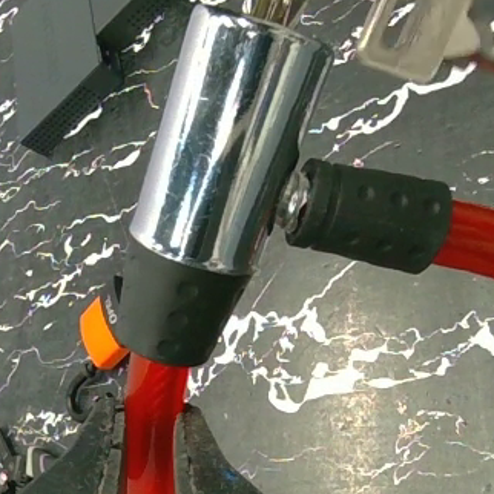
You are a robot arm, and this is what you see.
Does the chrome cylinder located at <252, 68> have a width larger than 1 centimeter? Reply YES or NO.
YES
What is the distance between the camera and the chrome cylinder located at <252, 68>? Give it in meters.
About 0.10 meters
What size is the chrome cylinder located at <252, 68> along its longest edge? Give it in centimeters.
About 4 centimeters
